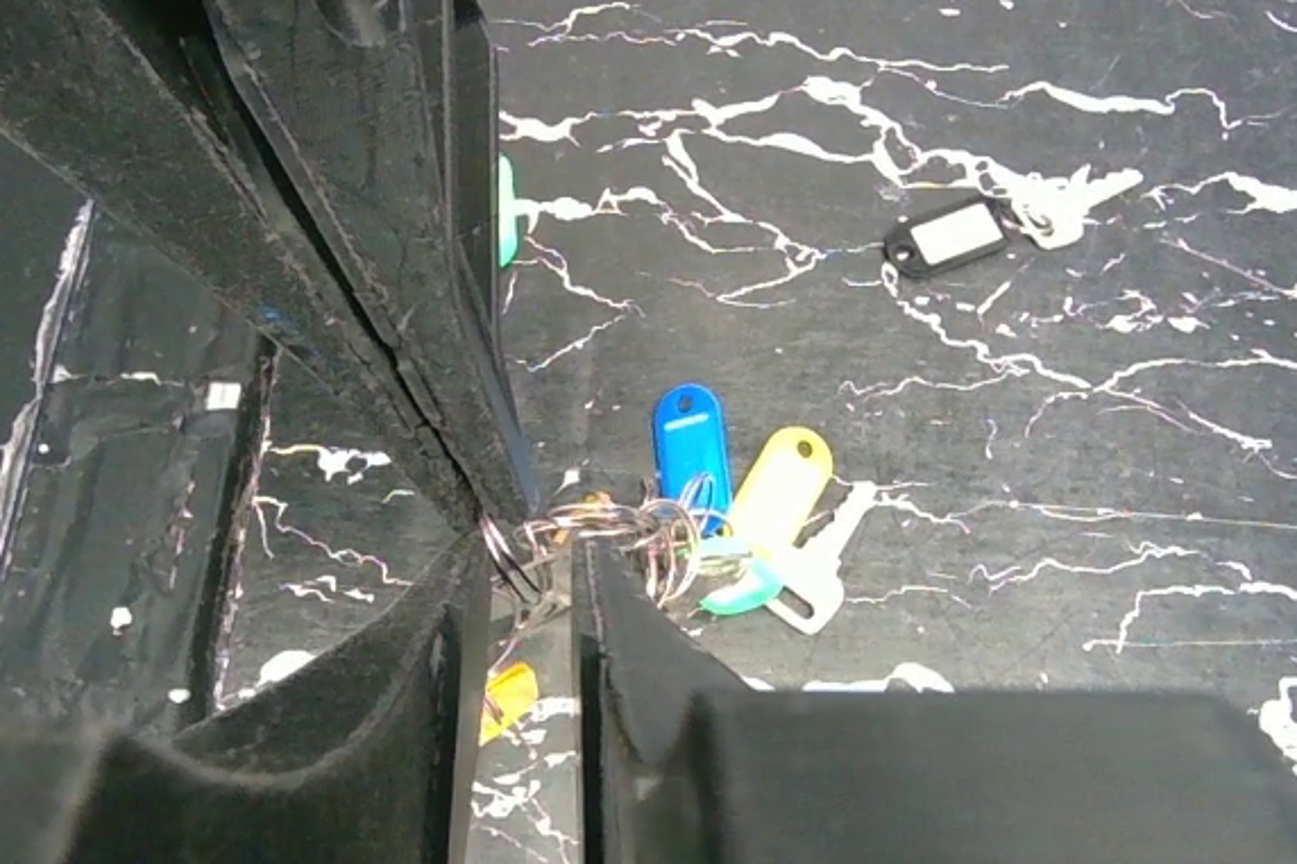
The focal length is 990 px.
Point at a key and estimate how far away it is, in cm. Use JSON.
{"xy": [1053, 202], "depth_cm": 34.8}
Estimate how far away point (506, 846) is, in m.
0.271
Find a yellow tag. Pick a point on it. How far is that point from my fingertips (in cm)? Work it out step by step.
Where the fingertips would meet: at (525, 555), depth: about 14.9 cm
Yellow tag: at (785, 484), depth: about 30.5 cm
Ahead = object depth - fingertip depth = 30.5 - 14.9 = 15.6 cm
Right of the fingertips: about 7.2 cm
Down from the fingertips: about -0.3 cm
Total distance = sqrt(ahead^2 + right^2 + down^2) = sqrt(15.6^2 + 7.2^2 + (-0.3)^2) = 17.2 cm
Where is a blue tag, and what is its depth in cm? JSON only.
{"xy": [692, 450], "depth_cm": 30.2}
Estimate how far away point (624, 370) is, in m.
0.321
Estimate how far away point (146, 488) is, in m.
0.302
